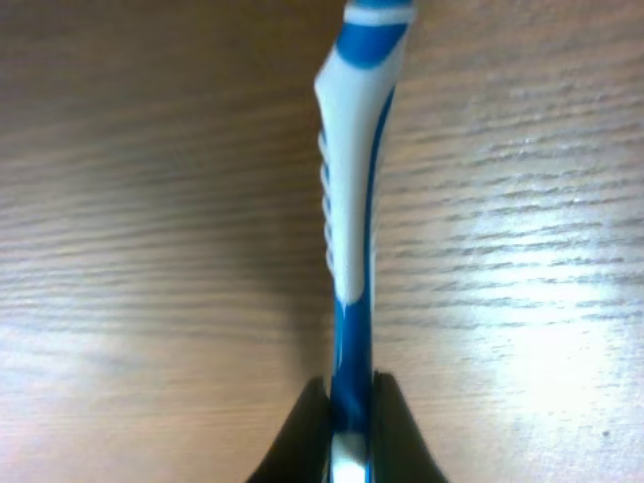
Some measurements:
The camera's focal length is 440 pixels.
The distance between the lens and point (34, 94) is 3.5 in.
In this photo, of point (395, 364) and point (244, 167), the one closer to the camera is point (244, 167).
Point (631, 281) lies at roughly 3.8 in from the camera.
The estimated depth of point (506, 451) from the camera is 5.2 in.
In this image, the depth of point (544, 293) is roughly 3.9 in.
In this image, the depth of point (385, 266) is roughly 4.0 in.
